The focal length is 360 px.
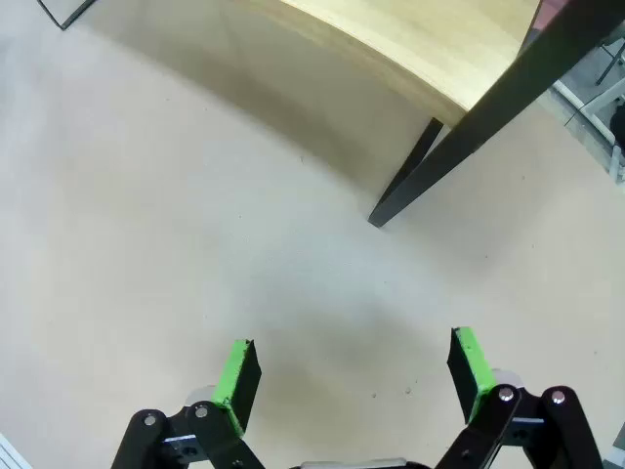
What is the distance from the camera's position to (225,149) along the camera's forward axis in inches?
10.09

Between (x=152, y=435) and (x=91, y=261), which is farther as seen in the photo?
(x=91, y=261)

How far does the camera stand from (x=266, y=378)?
23.6cm

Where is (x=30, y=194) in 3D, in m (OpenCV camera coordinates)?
(-0.244, -0.043, 0.248)

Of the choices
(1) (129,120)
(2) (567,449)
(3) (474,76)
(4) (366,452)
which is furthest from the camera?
(1) (129,120)

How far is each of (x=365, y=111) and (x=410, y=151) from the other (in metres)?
0.05

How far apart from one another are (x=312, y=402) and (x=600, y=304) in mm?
279

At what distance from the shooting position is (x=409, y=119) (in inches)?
10.38

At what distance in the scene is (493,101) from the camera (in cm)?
8.5

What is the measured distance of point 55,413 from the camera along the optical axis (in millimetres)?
224

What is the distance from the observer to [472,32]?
0.330 ft

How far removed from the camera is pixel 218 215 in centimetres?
25.0

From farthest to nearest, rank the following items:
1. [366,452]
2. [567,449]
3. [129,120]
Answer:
[129,120]
[366,452]
[567,449]

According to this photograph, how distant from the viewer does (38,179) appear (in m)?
0.25

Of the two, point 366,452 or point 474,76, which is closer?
point 474,76

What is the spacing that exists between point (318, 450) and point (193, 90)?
0.972ft

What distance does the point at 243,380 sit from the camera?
110 millimetres

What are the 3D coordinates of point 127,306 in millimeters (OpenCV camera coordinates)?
(-132, 47, 239)

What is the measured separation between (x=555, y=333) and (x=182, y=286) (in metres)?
0.31

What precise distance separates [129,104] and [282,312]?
0.699ft

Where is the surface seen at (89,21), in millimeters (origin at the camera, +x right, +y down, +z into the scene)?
(-229, -236, 273)

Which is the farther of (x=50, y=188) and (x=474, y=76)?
(x=50, y=188)

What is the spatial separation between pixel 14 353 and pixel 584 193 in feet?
1.79
